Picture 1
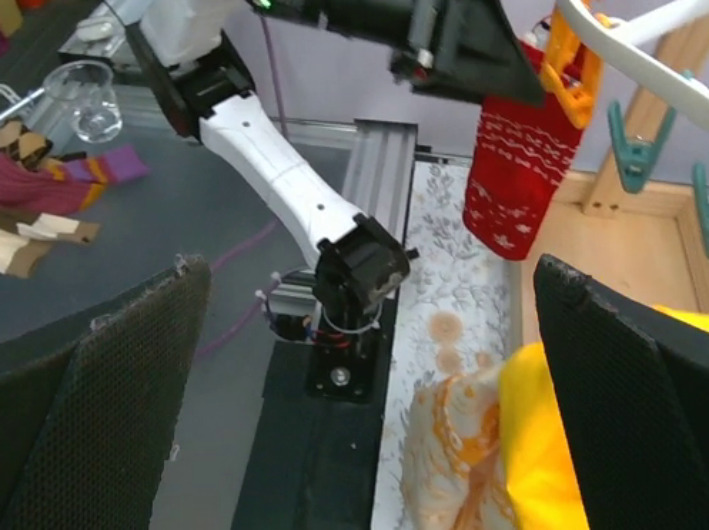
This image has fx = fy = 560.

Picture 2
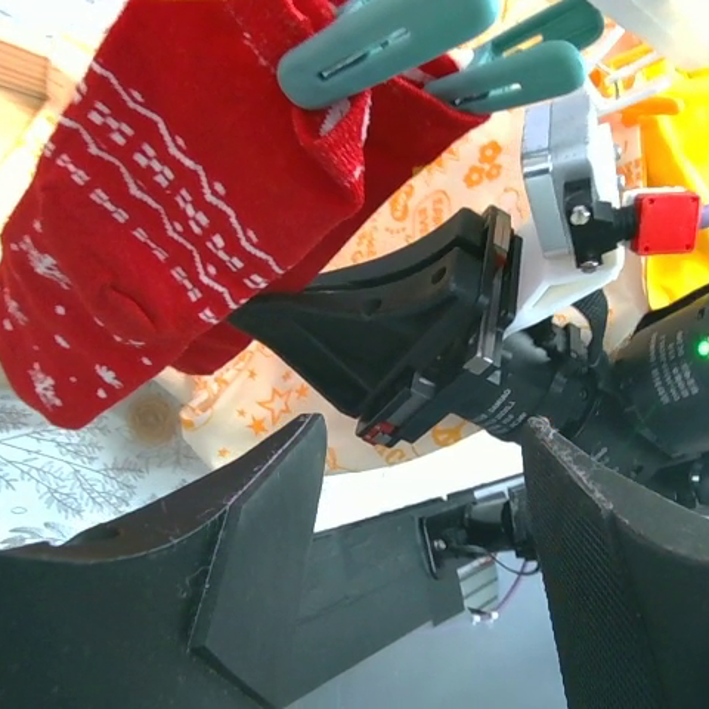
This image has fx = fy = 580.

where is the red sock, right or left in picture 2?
left
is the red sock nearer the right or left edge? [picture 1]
right
